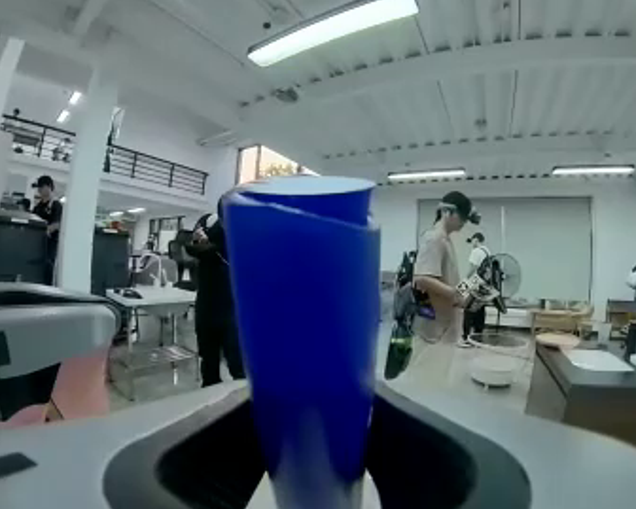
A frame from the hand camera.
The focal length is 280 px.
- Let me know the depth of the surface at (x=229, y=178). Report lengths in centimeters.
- 769.2 cm or so.
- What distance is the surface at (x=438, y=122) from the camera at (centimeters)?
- Looks like 310.6 cm.
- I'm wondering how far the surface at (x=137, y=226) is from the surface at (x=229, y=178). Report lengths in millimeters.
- ~4872 mm
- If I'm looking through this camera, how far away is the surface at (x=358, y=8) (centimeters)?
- It's about 126.6 cm away.
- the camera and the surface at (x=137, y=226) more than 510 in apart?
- no
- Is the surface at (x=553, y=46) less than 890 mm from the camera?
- no
